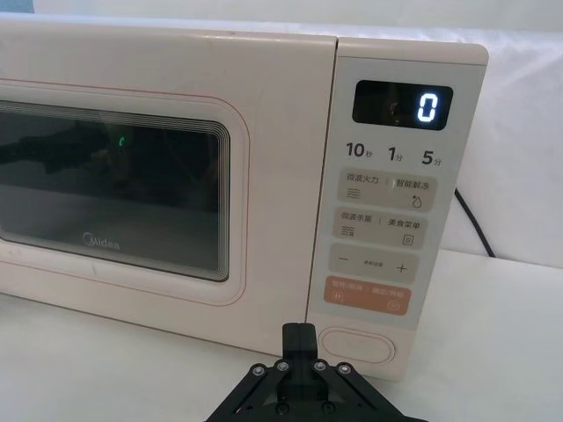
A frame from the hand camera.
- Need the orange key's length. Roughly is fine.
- 58 mm
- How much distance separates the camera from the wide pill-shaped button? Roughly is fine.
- 257 mm
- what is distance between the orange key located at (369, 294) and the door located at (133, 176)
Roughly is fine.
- 189 mm
